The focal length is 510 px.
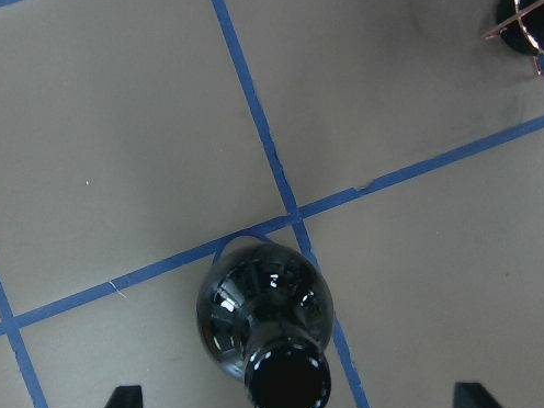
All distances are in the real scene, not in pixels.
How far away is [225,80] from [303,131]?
75 millimetres

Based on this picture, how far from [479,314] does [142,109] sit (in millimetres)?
325

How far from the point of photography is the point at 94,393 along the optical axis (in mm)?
398

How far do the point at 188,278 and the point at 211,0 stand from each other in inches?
8.80

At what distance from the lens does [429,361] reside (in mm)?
425

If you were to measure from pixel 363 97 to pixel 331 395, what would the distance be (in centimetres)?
24.6

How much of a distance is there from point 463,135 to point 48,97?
33.7 cm

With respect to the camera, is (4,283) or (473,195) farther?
(473,195)

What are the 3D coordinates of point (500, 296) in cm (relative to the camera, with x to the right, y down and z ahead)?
(19.2, 7.8, 43.2)

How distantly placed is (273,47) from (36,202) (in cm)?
22.5

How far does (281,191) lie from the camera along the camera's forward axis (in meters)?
0.414

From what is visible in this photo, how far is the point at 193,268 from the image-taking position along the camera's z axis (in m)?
0.406

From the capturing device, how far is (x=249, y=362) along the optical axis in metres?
0.169

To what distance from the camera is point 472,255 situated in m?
0.430

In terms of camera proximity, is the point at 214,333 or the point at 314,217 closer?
the point at 214,333

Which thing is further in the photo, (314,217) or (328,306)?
(314,217)

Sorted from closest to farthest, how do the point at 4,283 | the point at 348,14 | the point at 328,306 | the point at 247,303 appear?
the point at 247,303
the point at 328,306
the point at 4,283
the point at 348,14

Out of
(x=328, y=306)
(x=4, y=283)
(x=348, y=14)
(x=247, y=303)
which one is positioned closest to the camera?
(x=247, y=303)

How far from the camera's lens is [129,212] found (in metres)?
0.401

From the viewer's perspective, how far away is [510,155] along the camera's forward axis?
434mm

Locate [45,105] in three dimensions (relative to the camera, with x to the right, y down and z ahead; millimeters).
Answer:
(-178, -77, 396)

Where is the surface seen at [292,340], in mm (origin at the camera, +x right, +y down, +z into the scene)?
(7, 45, 168)

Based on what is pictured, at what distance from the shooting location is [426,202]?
426 mm
